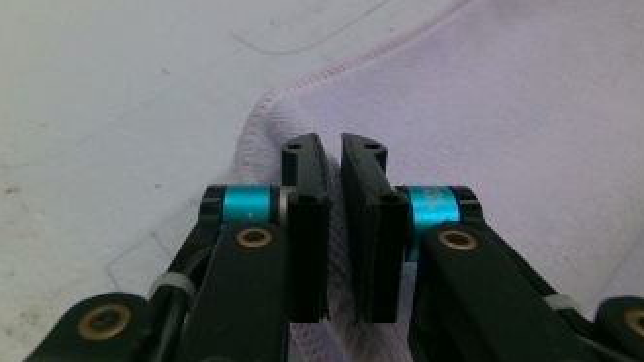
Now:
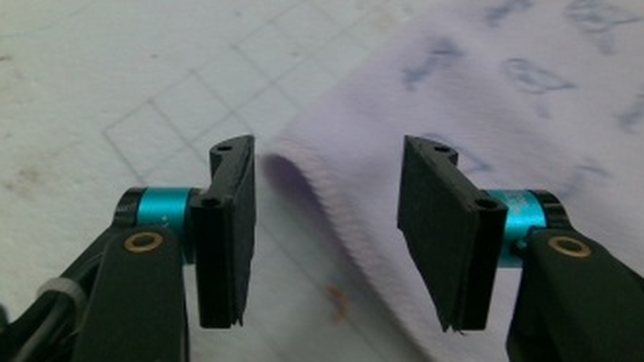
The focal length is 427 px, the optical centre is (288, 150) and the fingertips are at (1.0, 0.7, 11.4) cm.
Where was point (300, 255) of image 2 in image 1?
out of view
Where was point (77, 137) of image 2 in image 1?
[79, 275]
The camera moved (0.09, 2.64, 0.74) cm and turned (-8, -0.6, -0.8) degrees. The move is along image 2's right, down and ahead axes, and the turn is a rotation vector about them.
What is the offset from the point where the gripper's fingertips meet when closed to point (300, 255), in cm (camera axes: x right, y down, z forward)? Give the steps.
Same point in image 1: out of view, so can't triangulate
Estimated depth ≈ 13.1 cm
Right of the camera = (x − centre x) × depth / focal length = (300 − 288) × 13.1 / 427 = 0.4 cm
Down from the camera = (y − centre y) × depth / focal length = (255 − 150) × 13.1 / 427 = 3.2 cm
Offset = (right, down, depth) − fingertips = (0.4, 3.2, 13.1) − (1.0, 0.7, 11.4) = (-0.6, 2.5, 1.7) cm
Is that point where the fingertips would close? no
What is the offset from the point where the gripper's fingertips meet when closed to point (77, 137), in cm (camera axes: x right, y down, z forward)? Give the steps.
Same point in image 1: (79, 275)
Lens distortion: small
Without the rotation = (79, 275) rotated by (8, 0.6, 0.8) degrees = (89, 209)
Disparity in y = 209 − 137 = 72 px
Pixels from centre = 209 − 150 = 59 px
Depth = (focal length × move down − pixels from centre × move ahead) / disparity = (427 × 2.64 − 59 × 0.74) / 72 = (1127.28 − 43.66) / 72 = 1083.62 / 72 = 15.1 cm
Right of the camera = (x − centre x) × depth / focal length = (77 − 288) × 15.1 / 427 = -7.5 cm
Down from the camera = (y − centre y) × depth / focal length = (137 − 150) × 15.1 / 427 = -0.5 cm
Offset = (right, down, depth) − fingertips = (-7.5, -0.5, 15.1) − (1.0, 0.7, 11.4) = (-8.5, -1.2, 3.7) cm
Is that point where the fingertips would close? no
